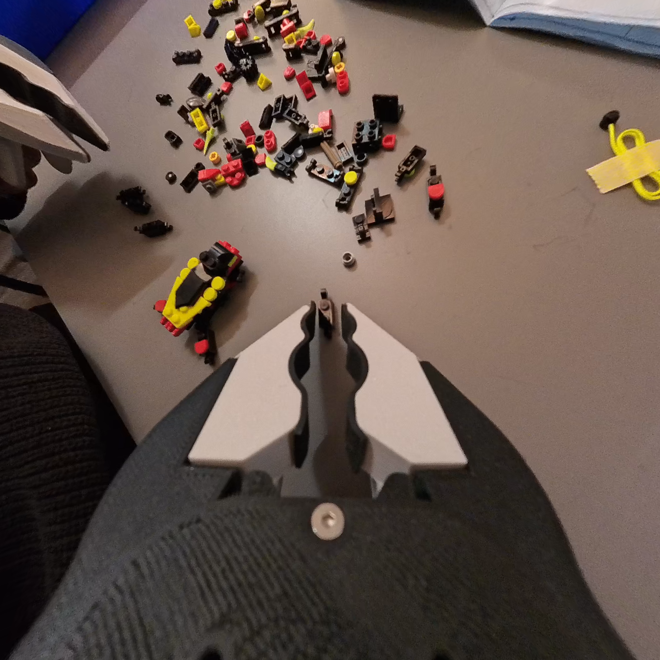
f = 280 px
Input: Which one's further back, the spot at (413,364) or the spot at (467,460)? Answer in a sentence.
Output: It would be the spot at (413,364).
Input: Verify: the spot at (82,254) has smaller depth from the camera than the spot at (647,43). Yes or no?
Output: No.
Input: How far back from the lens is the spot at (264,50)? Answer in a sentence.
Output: The camera is 22.1 cm from the spot at (264,50).
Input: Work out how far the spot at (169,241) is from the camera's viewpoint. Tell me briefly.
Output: About 20.9 cm from the camera.
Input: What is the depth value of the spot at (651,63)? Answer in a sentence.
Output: The spot at (651,63) sits about 14.1 cm away.
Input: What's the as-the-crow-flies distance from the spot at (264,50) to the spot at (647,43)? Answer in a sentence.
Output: The distance is about 23.9 cm.
